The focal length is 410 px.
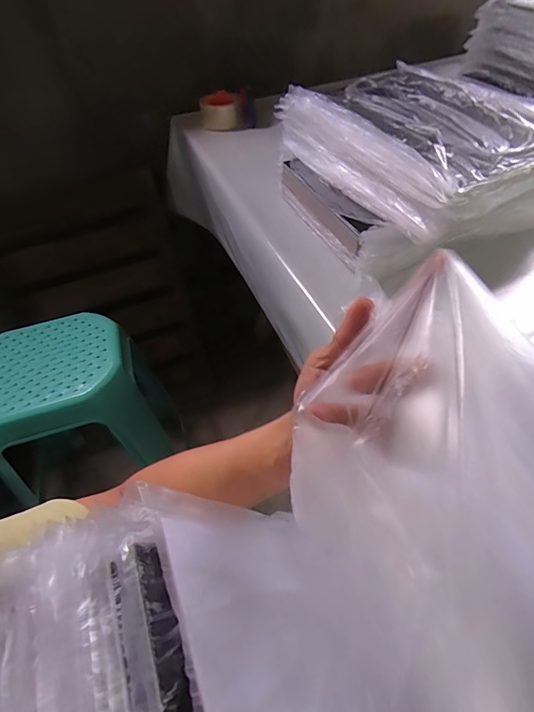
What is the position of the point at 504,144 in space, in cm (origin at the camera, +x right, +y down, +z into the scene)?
(32.9, -29.2, 56.5)

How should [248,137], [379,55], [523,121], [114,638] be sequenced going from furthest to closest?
1. [379,55]
2. [248,137]
3. [523,121]
4. [114,638]

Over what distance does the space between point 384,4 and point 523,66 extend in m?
0.562

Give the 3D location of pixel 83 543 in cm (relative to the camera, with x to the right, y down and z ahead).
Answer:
(-10.7, 10.9, 23.8)

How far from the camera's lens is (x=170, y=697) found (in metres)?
0.183

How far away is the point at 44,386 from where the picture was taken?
0.795 meters

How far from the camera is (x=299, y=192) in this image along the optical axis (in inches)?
26.54

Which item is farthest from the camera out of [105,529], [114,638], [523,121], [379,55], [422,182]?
[379,55]

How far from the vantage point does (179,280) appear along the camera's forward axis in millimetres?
1297

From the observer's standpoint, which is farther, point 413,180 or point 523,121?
point 523,121

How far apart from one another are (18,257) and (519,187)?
1.150 m

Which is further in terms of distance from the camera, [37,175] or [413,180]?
[37,175]

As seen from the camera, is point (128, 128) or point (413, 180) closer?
point (413, 180)

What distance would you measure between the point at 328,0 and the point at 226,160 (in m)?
0.526

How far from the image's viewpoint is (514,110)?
1.986 ft

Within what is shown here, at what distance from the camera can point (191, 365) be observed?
148.7 cm

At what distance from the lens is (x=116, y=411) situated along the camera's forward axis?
0.795 metres

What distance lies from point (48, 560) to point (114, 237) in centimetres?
107.1

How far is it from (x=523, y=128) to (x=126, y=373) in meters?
0.763

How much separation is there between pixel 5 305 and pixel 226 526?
1.150 meters

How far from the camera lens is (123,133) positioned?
1.005m

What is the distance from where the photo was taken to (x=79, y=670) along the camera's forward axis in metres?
0.196

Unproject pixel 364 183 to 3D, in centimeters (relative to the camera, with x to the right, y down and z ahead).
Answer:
(14.4, -25.4, 60.0)
